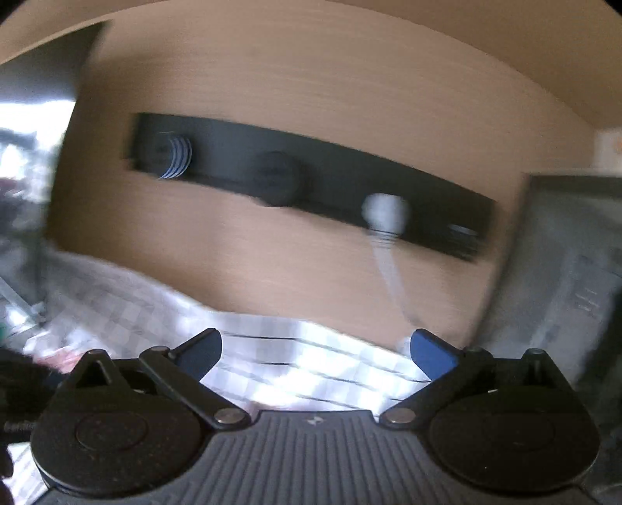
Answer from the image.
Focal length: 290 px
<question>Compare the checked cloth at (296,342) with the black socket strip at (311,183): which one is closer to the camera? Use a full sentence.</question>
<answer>Between the checked cloth at (296,342) and the black socket strip at (311,183), the lens is nearest to the black socket strip.</answer>
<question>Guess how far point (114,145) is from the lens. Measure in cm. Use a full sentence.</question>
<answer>The range from the camera to point (114,145) is 33.2 cm.</answer>
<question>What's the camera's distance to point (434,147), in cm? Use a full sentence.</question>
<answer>The distance from the camera to point (434,147) is 29.3 cm.</answer>
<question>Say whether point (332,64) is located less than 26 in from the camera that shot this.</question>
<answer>Yes.</answer>
